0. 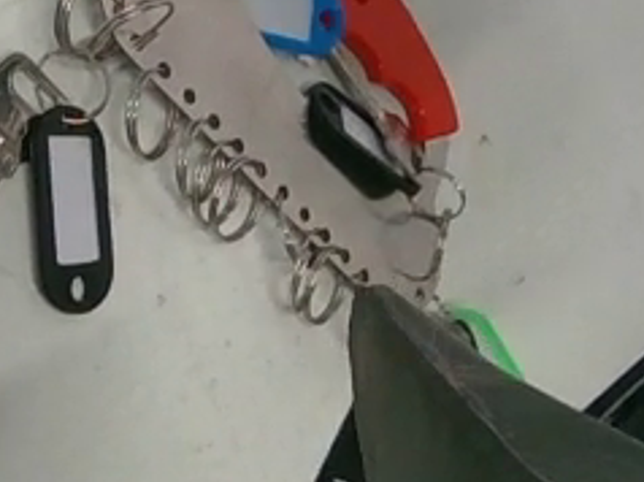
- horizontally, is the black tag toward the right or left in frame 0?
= left
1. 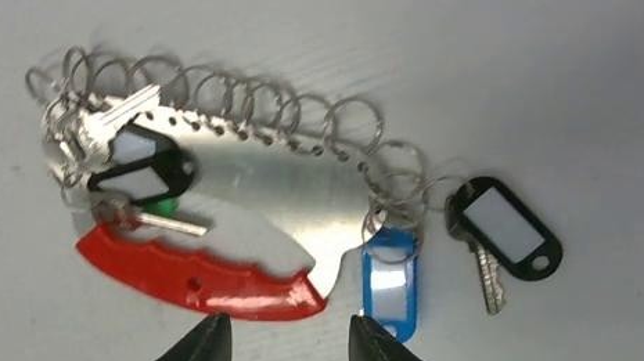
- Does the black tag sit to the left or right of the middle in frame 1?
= right
